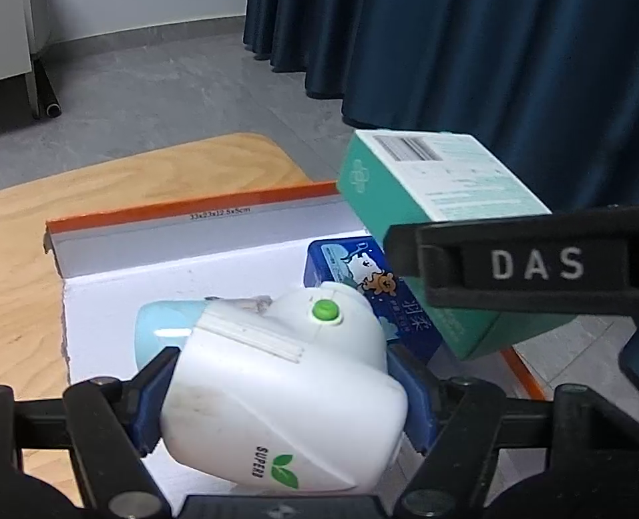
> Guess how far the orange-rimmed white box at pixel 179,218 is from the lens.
Around 304 mm
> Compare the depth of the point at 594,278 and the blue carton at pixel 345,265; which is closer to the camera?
The point at 594,278
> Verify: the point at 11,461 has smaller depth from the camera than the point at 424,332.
Yes
